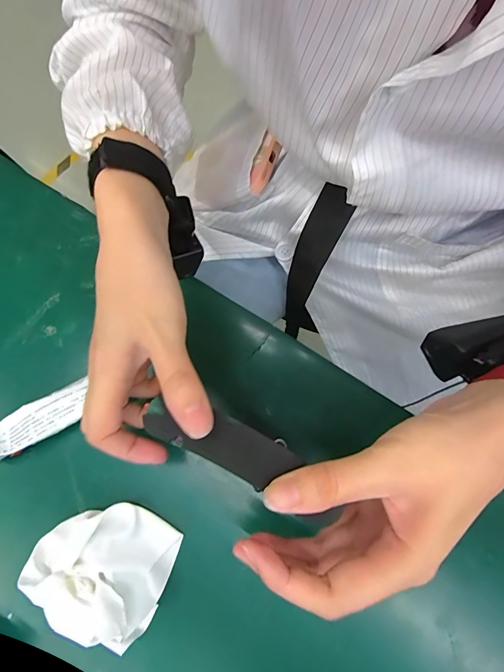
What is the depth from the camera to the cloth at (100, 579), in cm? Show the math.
Opposite edges: (135, 504), (68, 639)
Actual size across the line of sight ≈ 10.1 cm
Size in the image = √((135 − 68)² + (639 − 504)²) = 151 px
Focal length ≈ 360 px
Depth = focal length × actual size ÷ size in the image = 360 × 10.1 ÷ 151 = 24.1 cm
